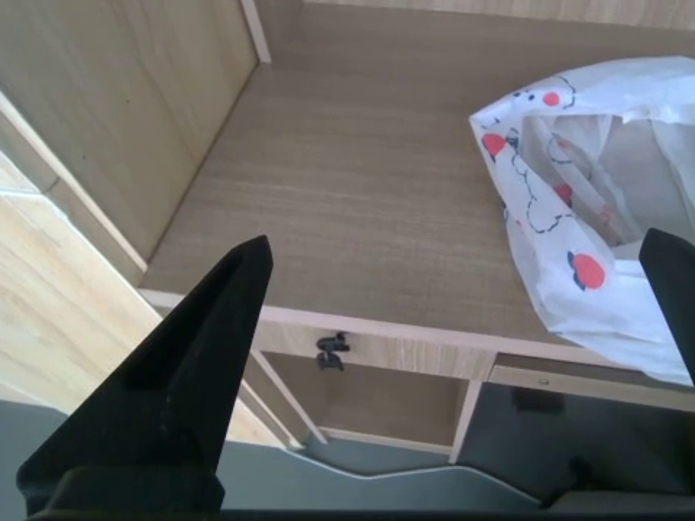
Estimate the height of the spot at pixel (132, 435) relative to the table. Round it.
About 27 centimetres
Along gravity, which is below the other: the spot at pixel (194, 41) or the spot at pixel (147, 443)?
The spot at pixel (194, 41)
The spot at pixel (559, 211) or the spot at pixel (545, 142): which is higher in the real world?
The spot at pixel (559, 211)
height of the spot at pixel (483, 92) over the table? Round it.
About 0 centimetres
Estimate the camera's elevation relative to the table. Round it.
About 35 centimetres
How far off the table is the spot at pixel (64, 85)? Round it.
About 15 centimetres
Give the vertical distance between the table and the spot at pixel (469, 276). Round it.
About 0 centimetres
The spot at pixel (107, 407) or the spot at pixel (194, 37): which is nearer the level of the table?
The spot at pixel (194, 37)
